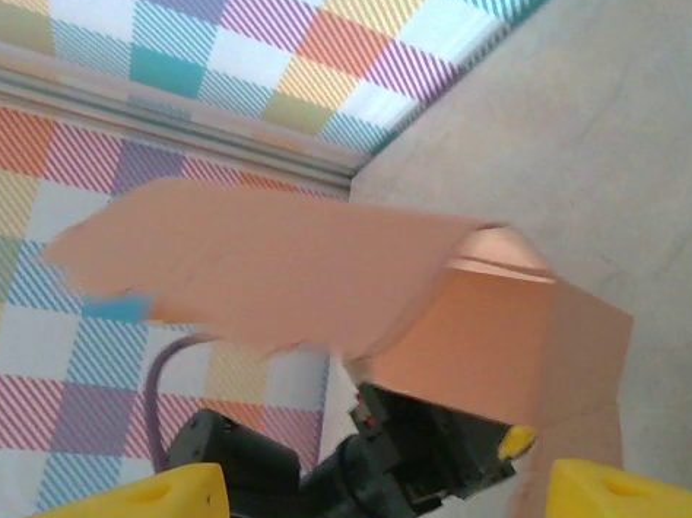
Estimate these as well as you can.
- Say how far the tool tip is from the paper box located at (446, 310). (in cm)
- ~6.3 cm
